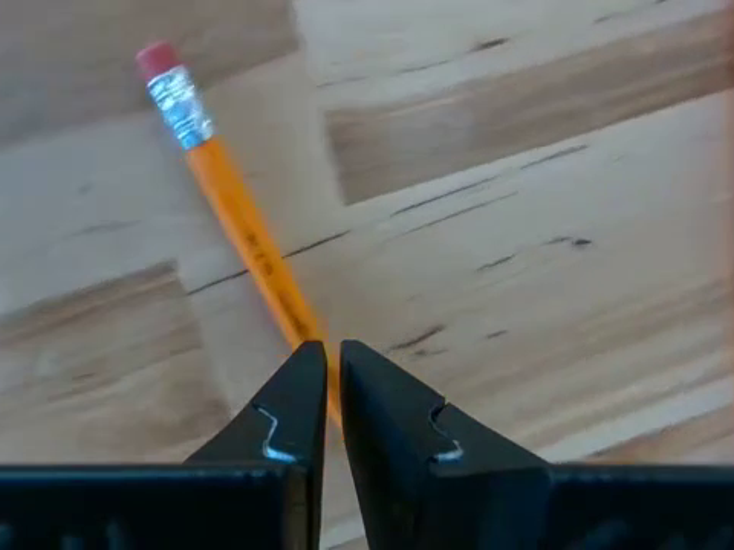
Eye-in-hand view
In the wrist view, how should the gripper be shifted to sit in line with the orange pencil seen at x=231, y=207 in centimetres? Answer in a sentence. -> The sideways and vertical offset from the gripper's axis to the orange pencil seen at x=231, y=207 is 2.4 cm to the left and 3.4 cm up.
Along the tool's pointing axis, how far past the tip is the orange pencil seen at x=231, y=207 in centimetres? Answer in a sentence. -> The axial distance from the jaws to the orange pencil seen at x=231, y=207 is 0.9 cm.
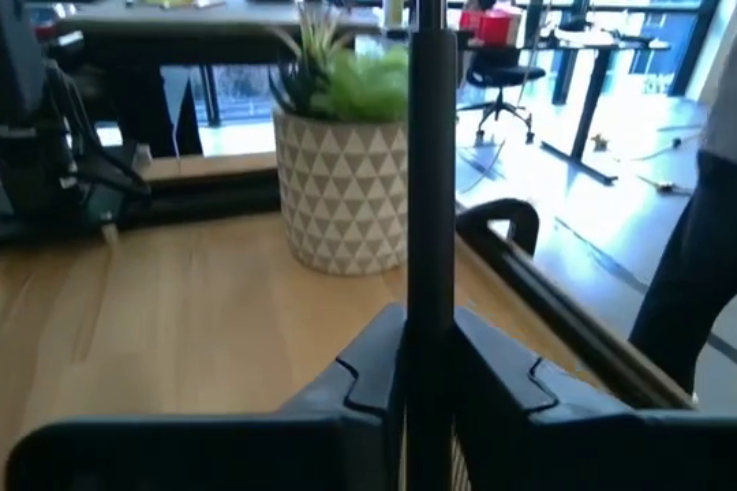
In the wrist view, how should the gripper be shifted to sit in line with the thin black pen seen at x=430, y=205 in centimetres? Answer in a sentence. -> The sideways and vertical offset from the gripper's axis to the thin black pen seen at x=430, y=205 is 0.2 cm to the left and 3.2 cm up.
